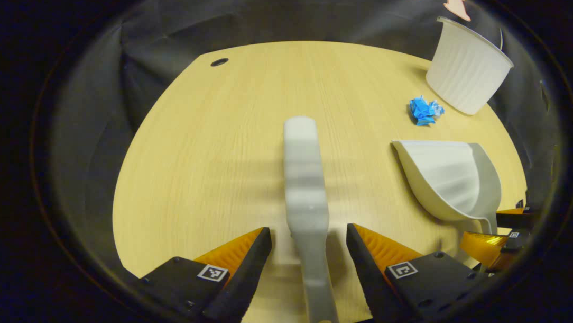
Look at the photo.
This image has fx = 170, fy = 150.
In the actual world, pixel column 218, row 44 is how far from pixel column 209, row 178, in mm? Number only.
602
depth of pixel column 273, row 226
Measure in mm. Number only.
169
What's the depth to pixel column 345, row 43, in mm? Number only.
433
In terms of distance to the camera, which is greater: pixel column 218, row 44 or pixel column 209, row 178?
pixel column 218, row 44
